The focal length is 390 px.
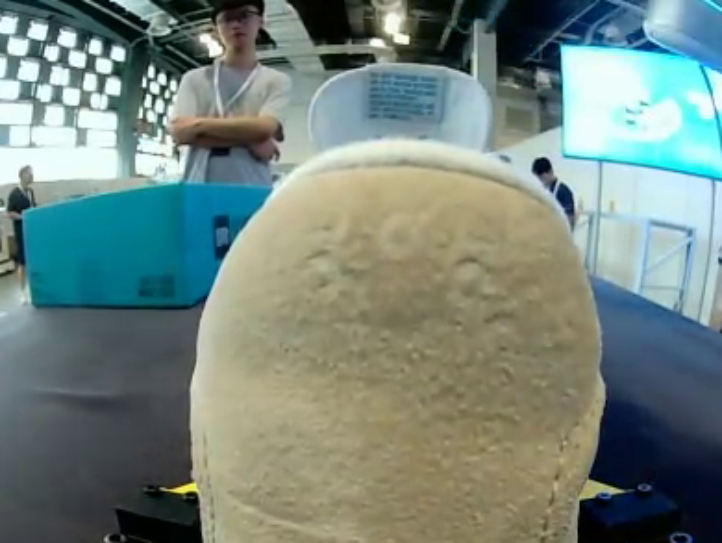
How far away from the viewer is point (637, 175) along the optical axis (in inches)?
109.59

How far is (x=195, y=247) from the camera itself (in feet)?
1.414

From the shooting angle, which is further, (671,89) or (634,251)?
(634,251)

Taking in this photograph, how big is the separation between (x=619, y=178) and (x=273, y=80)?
10.304 feet

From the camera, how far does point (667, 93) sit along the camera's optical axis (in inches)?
52.85

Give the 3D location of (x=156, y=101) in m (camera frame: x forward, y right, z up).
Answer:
(5.900, -3.707, 3.144)

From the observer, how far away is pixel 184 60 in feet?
19.577

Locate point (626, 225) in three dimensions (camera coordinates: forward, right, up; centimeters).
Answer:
(291.8, 234.9, 49.0)

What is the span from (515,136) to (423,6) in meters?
2.532

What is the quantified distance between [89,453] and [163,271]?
28.2 centimetres

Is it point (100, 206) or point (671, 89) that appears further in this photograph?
point (671, 89)

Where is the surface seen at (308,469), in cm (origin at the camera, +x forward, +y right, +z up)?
(4.6, -0.7, -2.6)

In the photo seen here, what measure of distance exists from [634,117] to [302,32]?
17.273 feet

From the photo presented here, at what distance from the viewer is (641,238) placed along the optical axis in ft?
8.942

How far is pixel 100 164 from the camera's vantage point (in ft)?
17.693

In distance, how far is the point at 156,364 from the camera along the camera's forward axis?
26.5cm

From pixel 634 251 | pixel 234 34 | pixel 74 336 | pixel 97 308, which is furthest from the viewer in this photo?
pixel 634 251

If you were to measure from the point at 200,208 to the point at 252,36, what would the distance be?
43.34 inches

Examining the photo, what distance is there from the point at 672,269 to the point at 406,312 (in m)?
3.674

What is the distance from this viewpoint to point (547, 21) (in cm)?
386.3

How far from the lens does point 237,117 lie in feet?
4.009

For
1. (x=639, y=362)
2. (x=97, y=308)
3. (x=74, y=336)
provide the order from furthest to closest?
(x=97, y=308)
(x=74, y=336)
(x=639, y=362)
